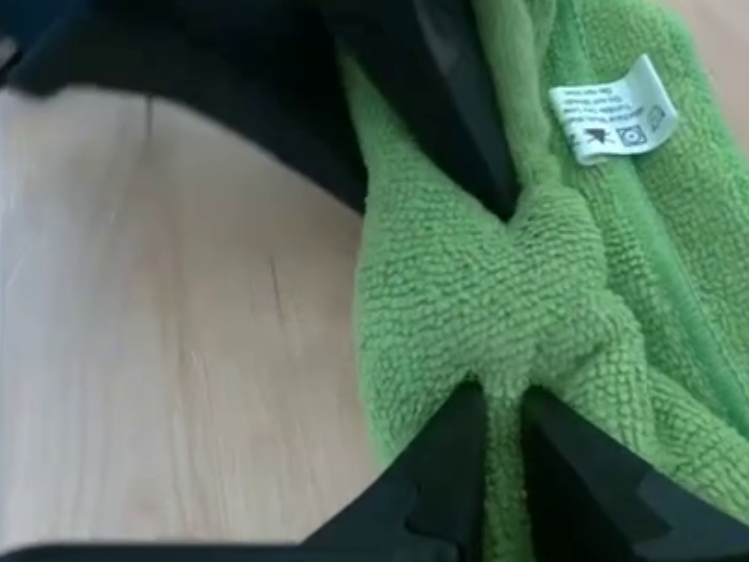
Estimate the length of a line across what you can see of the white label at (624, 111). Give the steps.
Physical size: about 2.4 cm
Edge pixels: (565, 133), (668, 95)
Size in the image = sqrt((668 - 565)^2 + (133 - 95)^2) = 110 px
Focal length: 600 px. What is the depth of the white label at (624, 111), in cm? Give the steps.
Depth = focal length * physical size / size in the image = 600 * 2.4 / 110 = 13.1 cm
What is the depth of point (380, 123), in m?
0.116
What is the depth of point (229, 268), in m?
0.127
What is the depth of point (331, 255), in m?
0.125
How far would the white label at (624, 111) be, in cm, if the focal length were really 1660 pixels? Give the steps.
Depth = focal length * physical size / size in the image = 1660 * 2.4 / 110 = 36.2 cm
